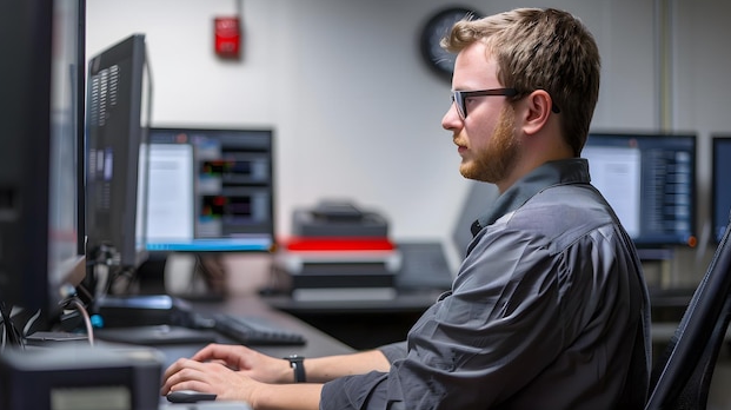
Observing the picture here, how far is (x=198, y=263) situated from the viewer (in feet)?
11.2

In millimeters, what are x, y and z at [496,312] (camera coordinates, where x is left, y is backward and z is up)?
(-174, -1233, -143)

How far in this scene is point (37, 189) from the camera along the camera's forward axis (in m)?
0.68

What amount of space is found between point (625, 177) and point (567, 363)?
237cm

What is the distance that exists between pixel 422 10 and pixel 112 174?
201 cm

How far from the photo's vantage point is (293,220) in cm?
338

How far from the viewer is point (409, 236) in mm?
3658

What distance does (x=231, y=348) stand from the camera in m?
1.68

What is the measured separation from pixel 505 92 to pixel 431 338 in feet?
1.48

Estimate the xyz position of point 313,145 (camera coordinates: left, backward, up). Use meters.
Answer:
(0.20, -3.58, 0.23)

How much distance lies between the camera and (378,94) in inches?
143

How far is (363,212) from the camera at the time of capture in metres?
3.32

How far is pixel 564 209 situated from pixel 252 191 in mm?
2047

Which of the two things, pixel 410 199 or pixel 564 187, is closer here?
pixel 564 187

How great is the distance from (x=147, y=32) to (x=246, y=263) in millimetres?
937

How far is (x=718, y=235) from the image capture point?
11.8ft

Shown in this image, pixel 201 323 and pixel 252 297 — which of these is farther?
pixel 252 297

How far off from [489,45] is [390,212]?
2173 mm

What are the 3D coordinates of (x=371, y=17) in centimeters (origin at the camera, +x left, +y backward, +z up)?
(-2, -363, 73)

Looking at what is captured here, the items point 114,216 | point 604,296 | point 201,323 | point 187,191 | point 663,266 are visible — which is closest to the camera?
point 604,296

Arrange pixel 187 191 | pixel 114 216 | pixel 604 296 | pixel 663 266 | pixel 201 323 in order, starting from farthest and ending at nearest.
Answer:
pixel 663 266, pixel 187 191, pixel 201 323, pixel 114 216, pixel 604 296

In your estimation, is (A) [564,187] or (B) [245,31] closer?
(A) [564,187]

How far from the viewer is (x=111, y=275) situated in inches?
81.2
